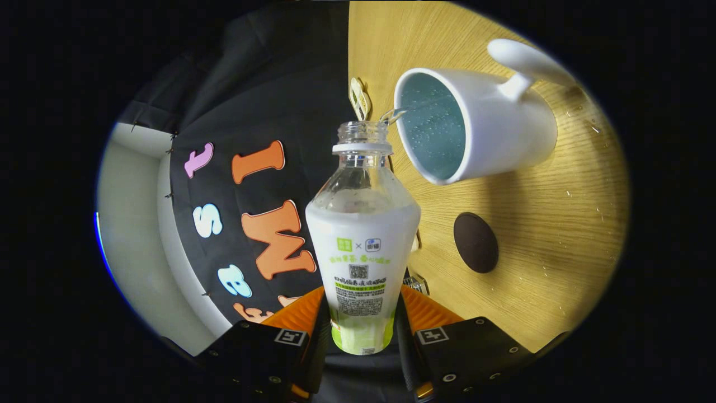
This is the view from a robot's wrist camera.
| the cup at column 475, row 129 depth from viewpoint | 7.6cm |
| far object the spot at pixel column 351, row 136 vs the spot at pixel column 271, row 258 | the spot at pixel column 271, row 258 |
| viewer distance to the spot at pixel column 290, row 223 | 73.7cm |
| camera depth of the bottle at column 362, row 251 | 7.8cm |
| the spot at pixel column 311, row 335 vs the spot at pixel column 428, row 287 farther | the spot at pixel column 428, row 287 |
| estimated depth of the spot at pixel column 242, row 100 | 70.5cm |
